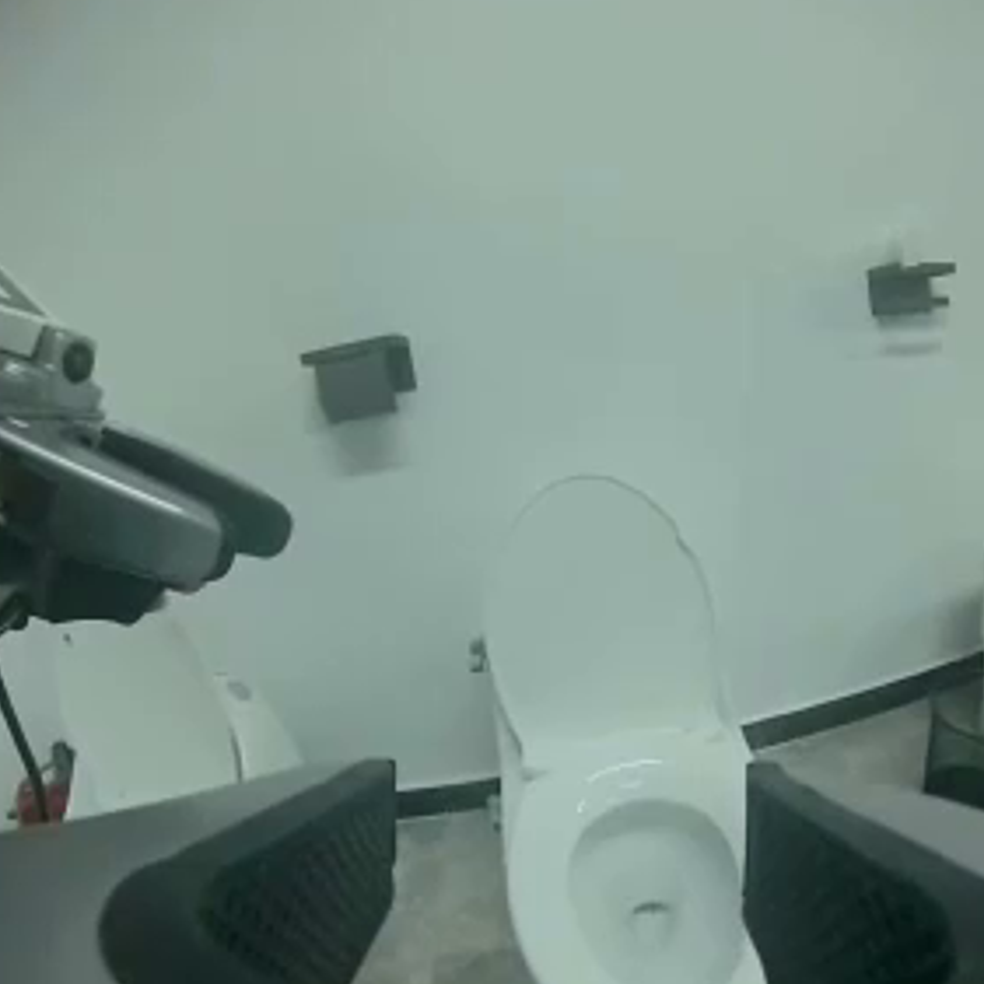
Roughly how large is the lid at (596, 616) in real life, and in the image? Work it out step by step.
Real size ≈ 40.2 cm
Edge pixels: (572, 482), (617, 733)
Size in pixels = √((617 − 572)² + (733 − 482)²) = 255 px
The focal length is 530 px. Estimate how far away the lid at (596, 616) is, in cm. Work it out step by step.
Distance = focal length × real size ÷ size in pixels = 530 × 40.2 ÷ 255 = 83.6 cm
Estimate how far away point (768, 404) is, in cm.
103.9
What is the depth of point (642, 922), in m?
0.73
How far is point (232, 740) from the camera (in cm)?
73.5
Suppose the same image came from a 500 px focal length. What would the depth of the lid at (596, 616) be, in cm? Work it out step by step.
Distance = focal length × real size ÷ size in pixels = 500 × 40.2 ÷ 255 = 78.8 cm
